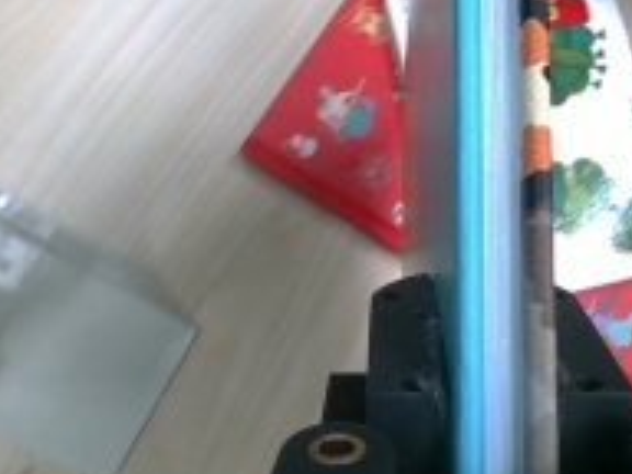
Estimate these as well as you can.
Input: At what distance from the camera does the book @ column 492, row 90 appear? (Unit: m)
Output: 0.078 m
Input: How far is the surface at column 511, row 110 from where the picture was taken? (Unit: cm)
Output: 7.7 cm
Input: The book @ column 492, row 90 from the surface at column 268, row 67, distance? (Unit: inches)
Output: 12.8 in
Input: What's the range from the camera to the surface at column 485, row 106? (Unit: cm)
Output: 7.8 cm
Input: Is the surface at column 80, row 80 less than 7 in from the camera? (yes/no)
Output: no
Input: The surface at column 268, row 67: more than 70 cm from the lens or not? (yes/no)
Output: no
